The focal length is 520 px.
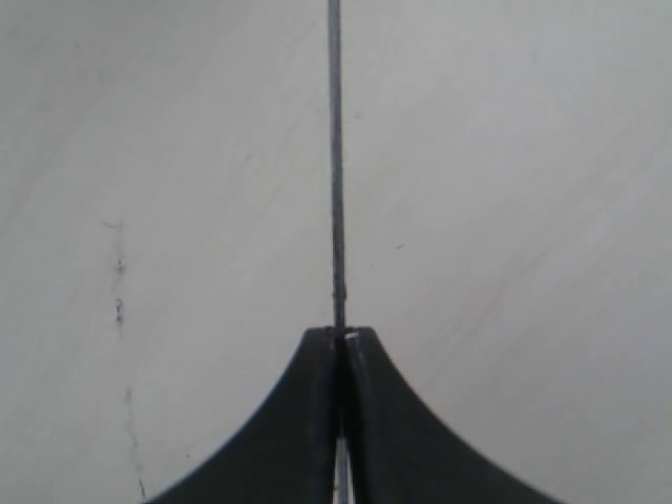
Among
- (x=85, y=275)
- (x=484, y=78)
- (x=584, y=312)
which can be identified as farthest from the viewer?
(x=85, y=275)

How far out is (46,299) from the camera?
26.9 centimetres

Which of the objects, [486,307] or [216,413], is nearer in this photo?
[486,307]

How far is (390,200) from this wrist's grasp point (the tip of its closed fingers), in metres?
0.129

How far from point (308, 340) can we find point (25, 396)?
0.251m

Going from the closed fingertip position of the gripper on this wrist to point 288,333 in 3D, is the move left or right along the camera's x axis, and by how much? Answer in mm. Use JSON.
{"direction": "left", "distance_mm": 25}

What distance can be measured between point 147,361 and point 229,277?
6.7 centimetres

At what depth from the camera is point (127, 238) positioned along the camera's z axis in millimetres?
257

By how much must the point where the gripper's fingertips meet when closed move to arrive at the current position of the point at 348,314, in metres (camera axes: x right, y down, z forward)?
(0.005, 0.011, 0.136)

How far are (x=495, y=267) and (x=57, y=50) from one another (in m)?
0.223

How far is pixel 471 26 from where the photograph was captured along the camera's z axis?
0.218m

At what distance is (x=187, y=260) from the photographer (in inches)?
10.12

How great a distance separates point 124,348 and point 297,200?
123 mm

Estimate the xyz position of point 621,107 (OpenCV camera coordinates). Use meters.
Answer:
(0.121, -0.051, 0.221)

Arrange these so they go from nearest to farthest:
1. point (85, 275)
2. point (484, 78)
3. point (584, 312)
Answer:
point (484, 78)
point (584, 312)
point (85, 275)

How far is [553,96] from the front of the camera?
8.73 inches

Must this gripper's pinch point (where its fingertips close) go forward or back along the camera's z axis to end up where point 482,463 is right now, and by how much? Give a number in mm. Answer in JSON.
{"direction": "back", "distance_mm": 53}

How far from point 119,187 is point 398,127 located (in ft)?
0.447

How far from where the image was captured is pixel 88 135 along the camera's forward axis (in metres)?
0.245

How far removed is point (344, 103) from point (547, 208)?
0.102 meters

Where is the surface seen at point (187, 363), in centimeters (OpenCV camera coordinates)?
(-7.6, 7.1, 27.1)

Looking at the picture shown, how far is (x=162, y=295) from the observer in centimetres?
26.3

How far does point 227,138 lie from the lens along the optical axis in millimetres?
240

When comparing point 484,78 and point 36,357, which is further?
point 36,357

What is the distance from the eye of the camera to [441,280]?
24.5cm

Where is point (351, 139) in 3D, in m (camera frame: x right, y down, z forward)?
(0.008, -0.040, 0.234)
